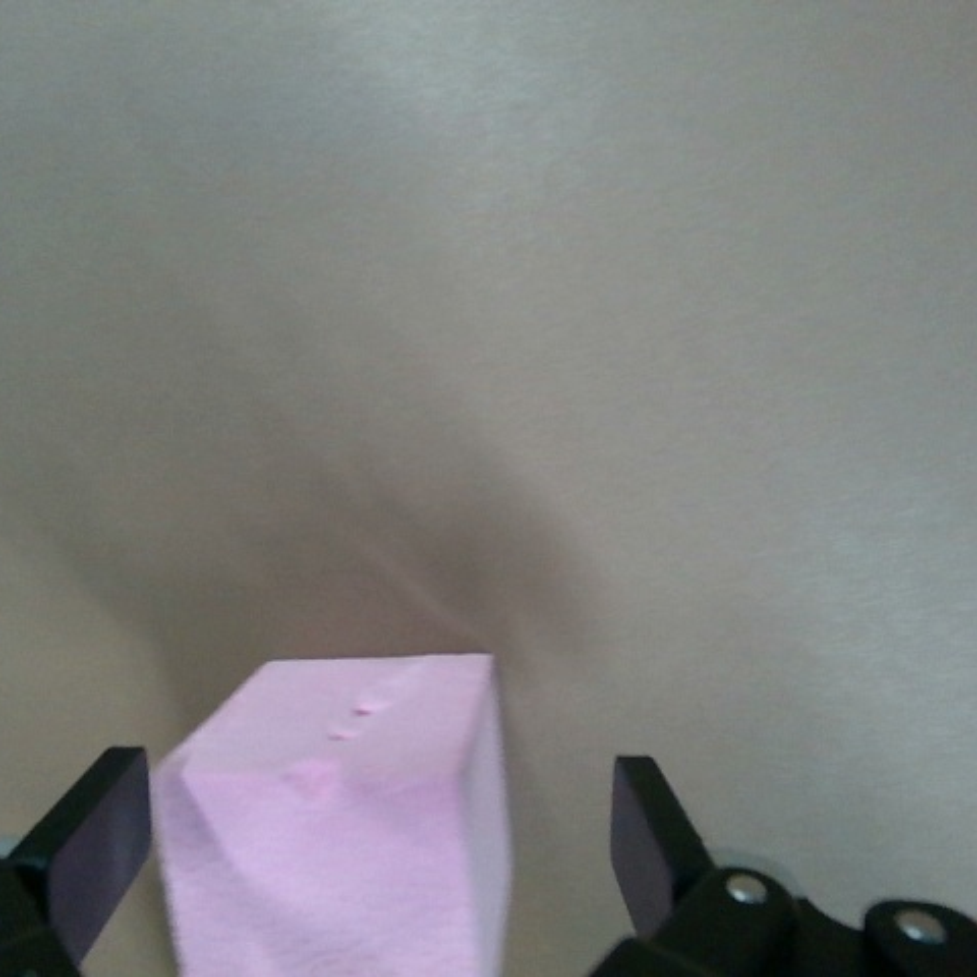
Prompt: How far to the side of the end effector does the pale pink block @ <332, 809> lie in inches?
Response: left: 0.3 inches

